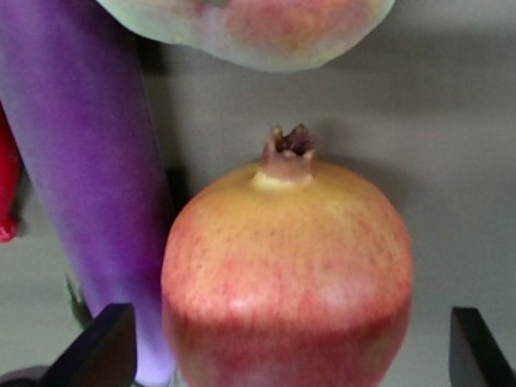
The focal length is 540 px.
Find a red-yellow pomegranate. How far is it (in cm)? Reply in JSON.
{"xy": [288, 264], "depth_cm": 13.4}
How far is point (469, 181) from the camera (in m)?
0.193
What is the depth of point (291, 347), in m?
0.132
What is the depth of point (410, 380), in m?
0.223
